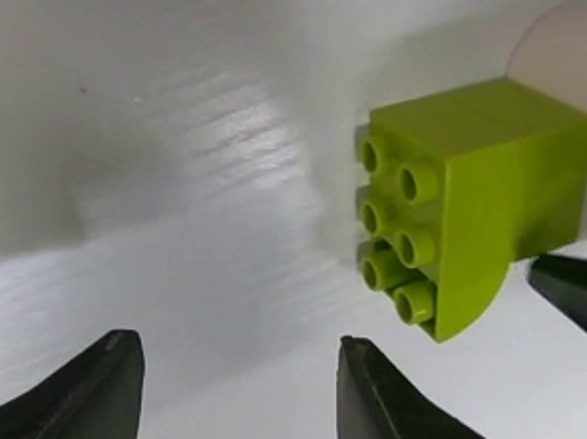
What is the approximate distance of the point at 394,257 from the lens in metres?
0.187

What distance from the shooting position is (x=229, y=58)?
162mm

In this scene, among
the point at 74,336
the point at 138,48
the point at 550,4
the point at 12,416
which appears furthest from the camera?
the point at 550,4

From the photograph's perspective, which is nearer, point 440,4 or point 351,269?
point 440,4

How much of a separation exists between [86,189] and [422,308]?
0.258 ft

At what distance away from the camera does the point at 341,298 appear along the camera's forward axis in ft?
0.669

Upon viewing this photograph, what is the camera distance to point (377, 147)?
0.176 meters

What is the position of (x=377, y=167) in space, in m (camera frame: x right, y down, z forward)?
(0.019, -0.011, 0.177)

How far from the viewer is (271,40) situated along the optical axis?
0.164 metres

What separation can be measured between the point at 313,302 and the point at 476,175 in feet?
0.189

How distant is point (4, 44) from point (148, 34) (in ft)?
0.088

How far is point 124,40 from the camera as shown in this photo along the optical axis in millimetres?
150

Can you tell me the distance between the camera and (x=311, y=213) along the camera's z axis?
7.39 inches

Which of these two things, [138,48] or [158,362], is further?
[158,362]

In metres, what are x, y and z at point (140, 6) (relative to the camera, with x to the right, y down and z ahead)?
(-0.029, -0.040, 0.149)

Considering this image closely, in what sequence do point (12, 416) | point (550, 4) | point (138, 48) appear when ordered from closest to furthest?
point (12, 416)
point (138, 48)
point (550, 4)

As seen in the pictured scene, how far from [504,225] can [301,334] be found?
6.0cm

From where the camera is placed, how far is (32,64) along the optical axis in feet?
0.475

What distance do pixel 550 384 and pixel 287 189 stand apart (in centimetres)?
13.5

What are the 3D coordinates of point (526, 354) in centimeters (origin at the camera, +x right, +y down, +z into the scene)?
(7.4, 4.3, 24.9)

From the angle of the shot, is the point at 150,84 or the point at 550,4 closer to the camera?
the point at 150,84

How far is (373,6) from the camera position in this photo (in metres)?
0.171

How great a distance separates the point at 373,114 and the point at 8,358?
9.9 centimetres
